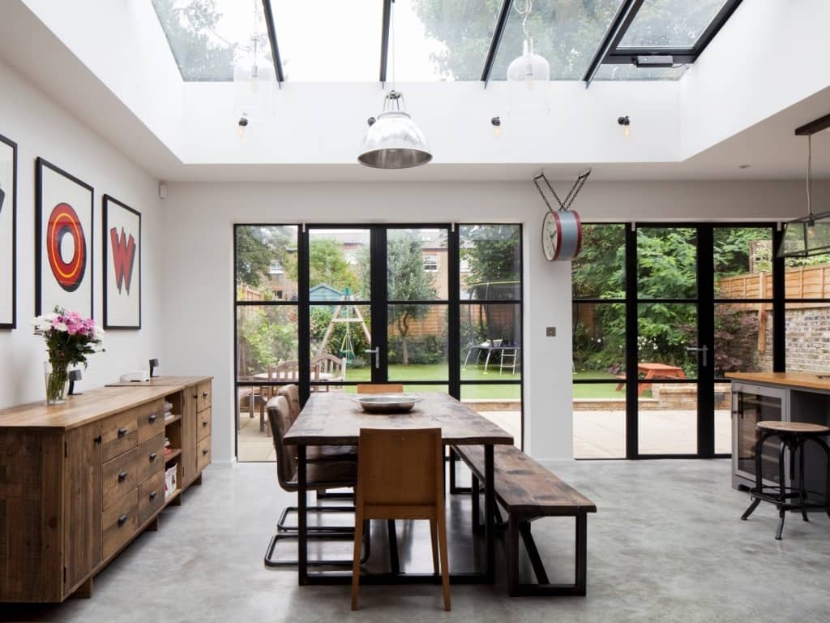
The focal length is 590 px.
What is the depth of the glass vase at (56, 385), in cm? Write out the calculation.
Endpoints: (55, 363), (55, 404)
Real span ~ 22.7 cm
Apparent span = 404 - 363 = 41 px
Distance from the camera = focal length * real span / apparent span = 590 * 22.7 / 41 = 326.7 cm
